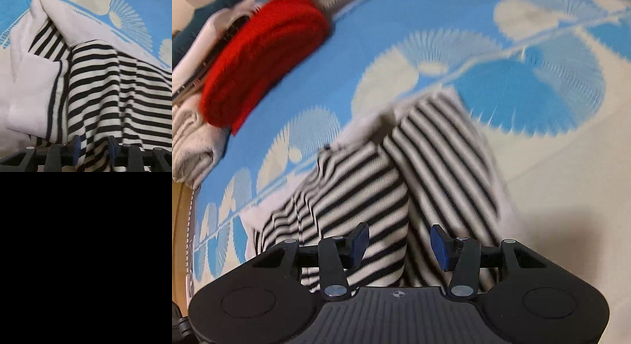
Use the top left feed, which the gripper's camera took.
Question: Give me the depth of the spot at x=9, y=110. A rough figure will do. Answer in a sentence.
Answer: Seen from the camera, the spot at x=9, y=110 lies at a depth of 17 cm.

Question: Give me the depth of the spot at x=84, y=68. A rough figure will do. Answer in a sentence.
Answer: Seen from the camera, the spot at x=84, y=68 lies at a depth of 20 cm.

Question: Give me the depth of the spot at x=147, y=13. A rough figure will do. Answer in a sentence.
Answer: Seen from the camera, the spot at x=147, y=13 lies at a depth of 40 cm.

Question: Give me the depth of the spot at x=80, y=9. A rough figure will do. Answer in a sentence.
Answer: Seen from the camera, the spot at x=80, y=9 lies at a depth of 29 cm.

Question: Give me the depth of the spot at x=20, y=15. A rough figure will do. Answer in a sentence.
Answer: Seen from the camera, the spot at x=20, y=15 lies at a depth of 23 cm.

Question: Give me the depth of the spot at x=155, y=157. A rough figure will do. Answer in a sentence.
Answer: Seen from the camera, the spot at x=155, y=157 lies at a depth of 8 cm.

